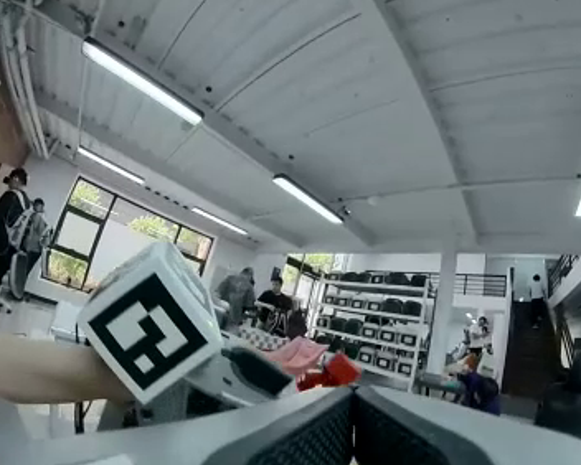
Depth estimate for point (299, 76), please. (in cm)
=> 185.4
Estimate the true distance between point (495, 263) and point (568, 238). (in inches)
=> 108.7
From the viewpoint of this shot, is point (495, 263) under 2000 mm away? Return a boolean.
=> false
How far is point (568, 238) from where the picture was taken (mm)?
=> 1995
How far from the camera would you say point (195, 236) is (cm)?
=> 587.2
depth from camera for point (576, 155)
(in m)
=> 1.188
